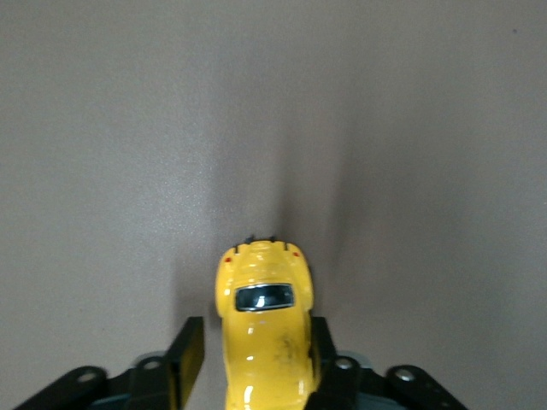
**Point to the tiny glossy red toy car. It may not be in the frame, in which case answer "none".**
none

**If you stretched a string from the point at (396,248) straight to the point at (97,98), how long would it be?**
169 millimetres

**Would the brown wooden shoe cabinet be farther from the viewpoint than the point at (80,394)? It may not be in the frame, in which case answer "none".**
none

